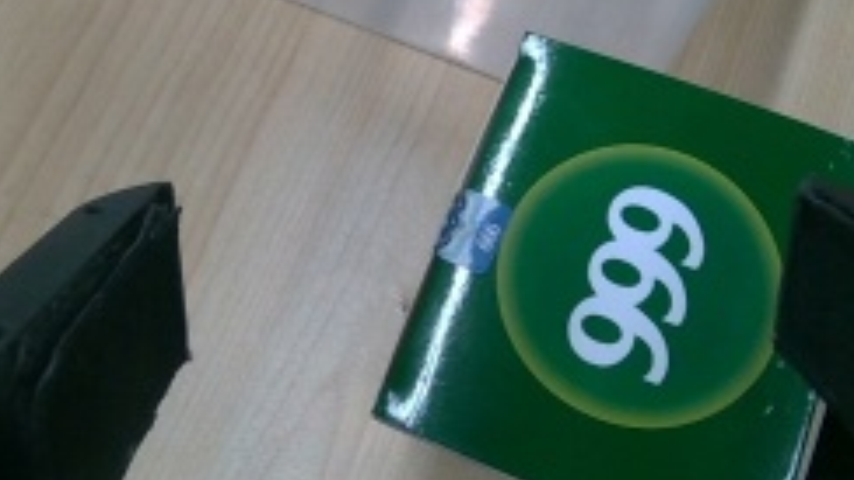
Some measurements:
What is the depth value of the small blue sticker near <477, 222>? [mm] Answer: That's 152 mm.
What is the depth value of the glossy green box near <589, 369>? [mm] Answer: That's 142 mm.
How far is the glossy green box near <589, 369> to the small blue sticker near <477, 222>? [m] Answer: It comes to 0.04 m.
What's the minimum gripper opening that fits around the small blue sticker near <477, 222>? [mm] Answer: Around 11 mm across.
